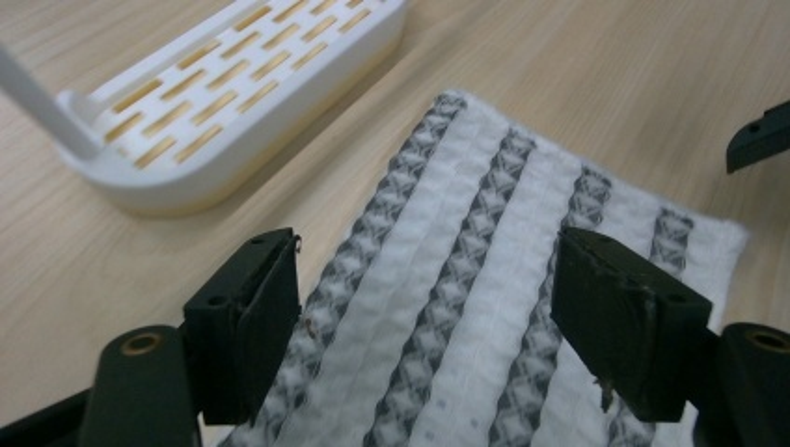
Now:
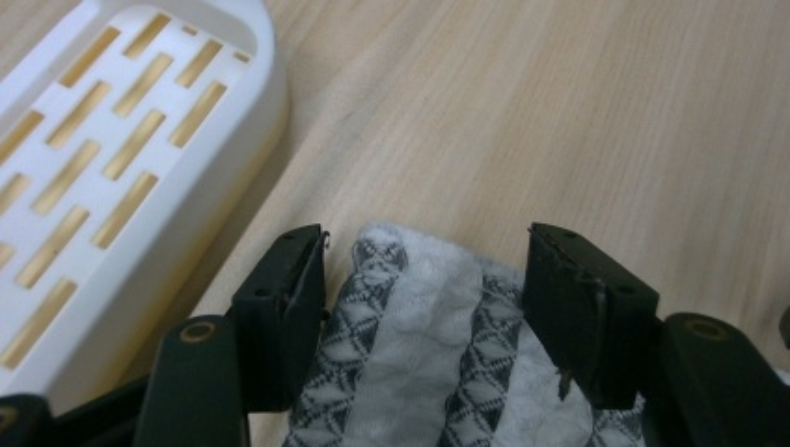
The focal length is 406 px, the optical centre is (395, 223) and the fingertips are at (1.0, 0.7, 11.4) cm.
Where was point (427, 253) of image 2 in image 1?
[480, 109]
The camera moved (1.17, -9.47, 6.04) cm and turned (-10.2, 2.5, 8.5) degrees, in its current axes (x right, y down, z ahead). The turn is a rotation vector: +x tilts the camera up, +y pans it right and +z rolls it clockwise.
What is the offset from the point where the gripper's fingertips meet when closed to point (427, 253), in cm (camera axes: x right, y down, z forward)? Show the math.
In image 1: (480, 109)
Lens distortion: small
Corrected for the turn = (480, 109) rotated by (10.2, -2.5, -8.5) degrees = (443, 16)
Shift in y = 16 − 253 = -237 px
Pixels from centre = 16 − 223 = -207 px
Depth = (focal length × move down − pixels from centre × move ahead) ÷ shift = (406 × (-9.47) − (-207) × 6.04) ÷ (-237) = (-3844.82 − (-1250.28)) ÷ (-237) = -2594.54 ÷ (-237) = 10.9 cm
Right of the camera = (x − centre x) × depth ÷ focal length = (427 − 395) × 10.9 ÷ 406 = 0.9 cm
Down from the camera = (y − centre y) × depth ÷ focal length = (253 − 223) × 10.9 ÷ 406 = 0.8 cm
Offset = (right, down, depth) − fingertips = (0.9, 0.8, 10.9) − (1.0, 0.7, 11.4) = (-0.1, 0.1, -0.5) cm
Between the fingers? yes
